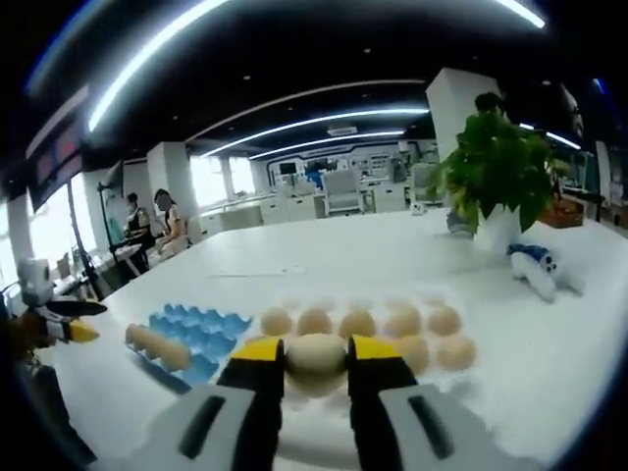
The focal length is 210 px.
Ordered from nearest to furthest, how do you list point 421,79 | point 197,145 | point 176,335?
point 176,335
point 421,79
point 197,145

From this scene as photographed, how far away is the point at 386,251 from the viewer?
0.51 m

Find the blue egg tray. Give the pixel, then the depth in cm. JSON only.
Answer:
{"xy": [196, 334], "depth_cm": 24.8}

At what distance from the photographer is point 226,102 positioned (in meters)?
2.71

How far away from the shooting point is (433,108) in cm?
258.6

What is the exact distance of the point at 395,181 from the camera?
2.98m

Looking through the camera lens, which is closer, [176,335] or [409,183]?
[176,335]

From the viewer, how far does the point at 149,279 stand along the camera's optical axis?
1.896ft

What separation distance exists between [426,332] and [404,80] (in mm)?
4067

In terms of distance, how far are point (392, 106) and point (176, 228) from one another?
4858mm

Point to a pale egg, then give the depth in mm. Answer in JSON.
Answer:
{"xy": [316, 353], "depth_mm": 95}

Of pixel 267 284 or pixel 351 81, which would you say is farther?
pixel 351 81

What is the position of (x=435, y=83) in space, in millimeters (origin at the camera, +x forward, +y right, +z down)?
(2151, 1906, -2561)

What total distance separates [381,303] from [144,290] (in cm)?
67.9

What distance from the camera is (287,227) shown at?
3.205ft

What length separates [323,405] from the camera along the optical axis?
0.444ft

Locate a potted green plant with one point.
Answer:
(496, 172)

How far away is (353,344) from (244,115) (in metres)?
4.60

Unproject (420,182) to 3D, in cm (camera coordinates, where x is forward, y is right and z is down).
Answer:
(228.0, 130.3, -76.5)

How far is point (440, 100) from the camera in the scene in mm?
2240

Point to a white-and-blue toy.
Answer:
(540, 270)

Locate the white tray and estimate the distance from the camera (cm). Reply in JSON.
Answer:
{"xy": [449, 384], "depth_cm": 11.8}
